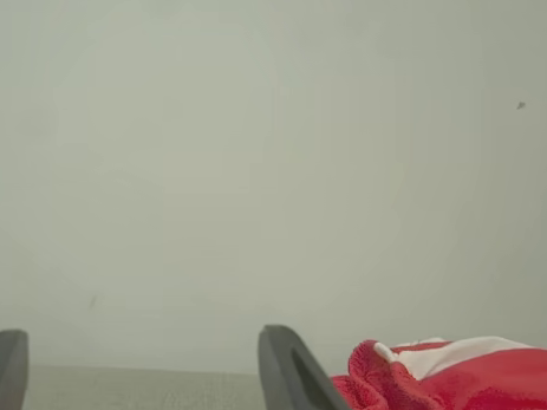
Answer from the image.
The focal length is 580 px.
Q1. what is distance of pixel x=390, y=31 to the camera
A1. 57.1 cm

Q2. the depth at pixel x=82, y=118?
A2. 55.9 cm

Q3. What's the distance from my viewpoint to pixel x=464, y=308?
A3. 61.6 cm

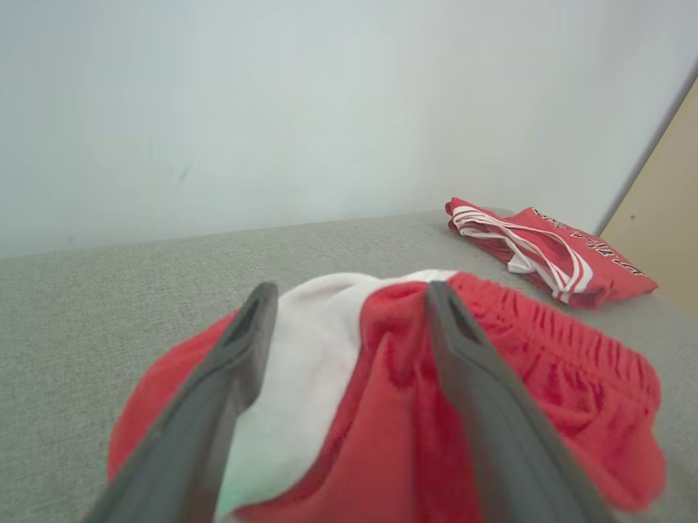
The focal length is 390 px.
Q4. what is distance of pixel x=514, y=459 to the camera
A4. 6.3 cm

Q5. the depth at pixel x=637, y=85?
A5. 92.0 cm

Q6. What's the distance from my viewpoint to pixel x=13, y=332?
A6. 19.6 cm

